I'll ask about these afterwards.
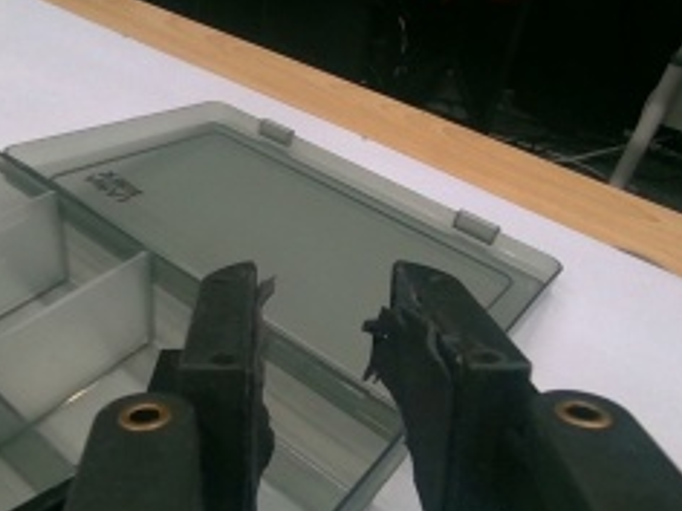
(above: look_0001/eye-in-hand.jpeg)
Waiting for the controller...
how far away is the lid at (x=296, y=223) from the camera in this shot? Roughly 11.4 inches
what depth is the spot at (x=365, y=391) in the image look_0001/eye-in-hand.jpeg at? Roughly 6.4 inches
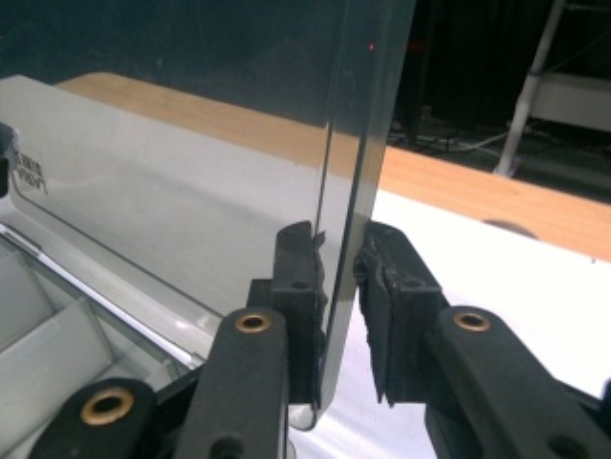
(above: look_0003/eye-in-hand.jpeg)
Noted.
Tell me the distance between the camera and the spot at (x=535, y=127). Roughly 69.6 inches
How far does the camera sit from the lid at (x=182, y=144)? Roughly 5.4 inches
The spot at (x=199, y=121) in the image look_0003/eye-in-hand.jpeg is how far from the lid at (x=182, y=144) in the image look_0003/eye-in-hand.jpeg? Roughly 0.6 inches
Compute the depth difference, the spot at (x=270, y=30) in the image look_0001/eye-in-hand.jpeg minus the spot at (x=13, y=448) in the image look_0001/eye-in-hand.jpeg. Roughly 54.0 inches
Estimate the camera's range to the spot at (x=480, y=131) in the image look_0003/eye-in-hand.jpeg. Roughly 72.7 inches
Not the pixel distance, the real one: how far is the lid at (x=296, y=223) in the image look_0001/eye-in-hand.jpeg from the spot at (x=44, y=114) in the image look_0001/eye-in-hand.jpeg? Roughly 6.5 inches
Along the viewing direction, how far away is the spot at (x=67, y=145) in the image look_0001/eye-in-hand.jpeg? Roughly 12.2 inches
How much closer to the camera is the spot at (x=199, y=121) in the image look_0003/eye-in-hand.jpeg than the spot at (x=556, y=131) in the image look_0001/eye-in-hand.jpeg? 72.7 inches
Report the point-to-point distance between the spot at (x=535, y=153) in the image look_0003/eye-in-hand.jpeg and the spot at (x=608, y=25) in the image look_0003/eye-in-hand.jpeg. Roughly 20.3 inches
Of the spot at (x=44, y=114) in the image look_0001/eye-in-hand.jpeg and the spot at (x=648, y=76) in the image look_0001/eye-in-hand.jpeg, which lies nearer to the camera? The spot at (x=44, y=114) in the image look_0001/eye-in-hand.jpeg
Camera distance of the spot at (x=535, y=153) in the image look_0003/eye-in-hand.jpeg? Roughly 67.9 inches
